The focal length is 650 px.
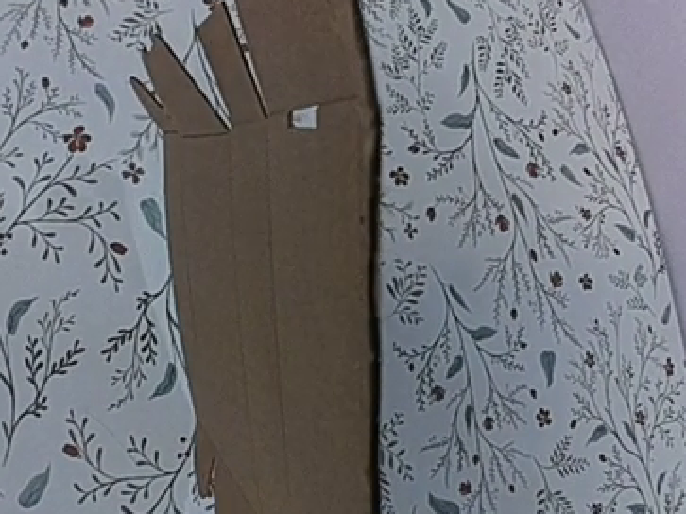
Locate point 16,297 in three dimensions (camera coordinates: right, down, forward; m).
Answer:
(-0.205, 0.022, 0.368)

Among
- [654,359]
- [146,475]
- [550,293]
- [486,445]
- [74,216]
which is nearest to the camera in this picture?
[146,475]

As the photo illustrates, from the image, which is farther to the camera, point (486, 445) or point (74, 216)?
point (486, 445)

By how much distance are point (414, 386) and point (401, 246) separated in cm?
10.8

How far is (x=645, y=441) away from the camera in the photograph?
0.567 metres

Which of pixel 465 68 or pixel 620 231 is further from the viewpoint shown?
pixel 620 231

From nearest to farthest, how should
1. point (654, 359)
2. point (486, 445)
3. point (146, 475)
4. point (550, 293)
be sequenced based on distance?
point (146, 475), point (486, 445), point (550, 293), point (654, 359)

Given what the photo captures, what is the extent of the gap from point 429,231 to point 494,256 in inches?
2.59

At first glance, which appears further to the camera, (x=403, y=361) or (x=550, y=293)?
(x=550, y=293)

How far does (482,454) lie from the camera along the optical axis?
482 millimetres

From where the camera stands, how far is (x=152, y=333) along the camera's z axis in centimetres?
40.1

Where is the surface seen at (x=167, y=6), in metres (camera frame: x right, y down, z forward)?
(-0.137, -0.196, 0.467)

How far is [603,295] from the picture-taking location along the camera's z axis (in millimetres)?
586

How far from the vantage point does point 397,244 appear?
0.498 m

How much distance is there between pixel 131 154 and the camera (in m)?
0.426

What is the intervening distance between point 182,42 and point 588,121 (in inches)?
16.71

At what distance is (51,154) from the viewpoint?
1.315 feet

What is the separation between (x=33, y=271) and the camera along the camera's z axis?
1.238 ft

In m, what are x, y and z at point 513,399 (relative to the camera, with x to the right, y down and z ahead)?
(0.140, 0.116, 0.508)

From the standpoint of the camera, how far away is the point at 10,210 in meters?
0.380

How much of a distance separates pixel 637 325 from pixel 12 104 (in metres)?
0.588

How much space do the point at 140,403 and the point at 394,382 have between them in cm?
18.4

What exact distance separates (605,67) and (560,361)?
36.8 cm
